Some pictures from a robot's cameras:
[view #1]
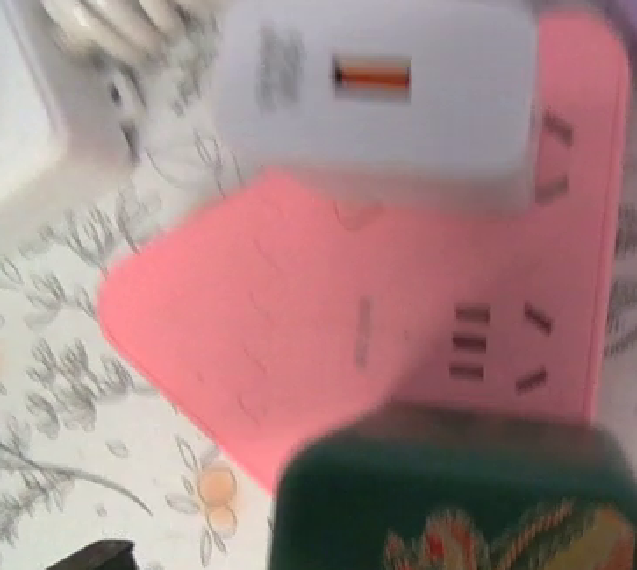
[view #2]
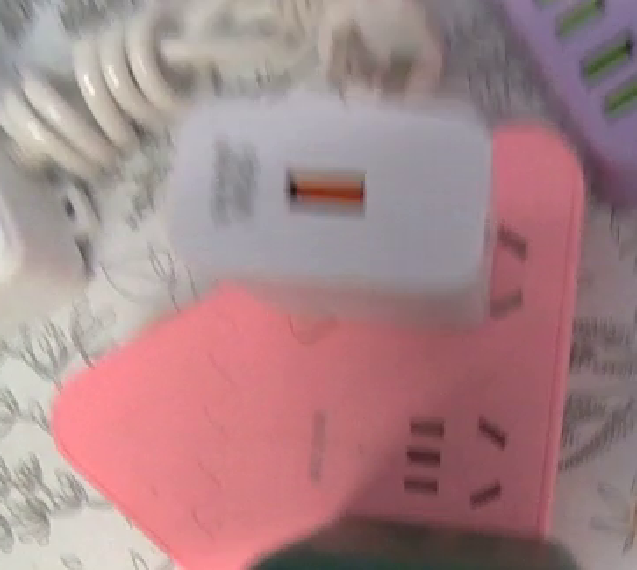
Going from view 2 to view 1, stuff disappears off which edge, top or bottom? top
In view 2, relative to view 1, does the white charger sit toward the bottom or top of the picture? bottom
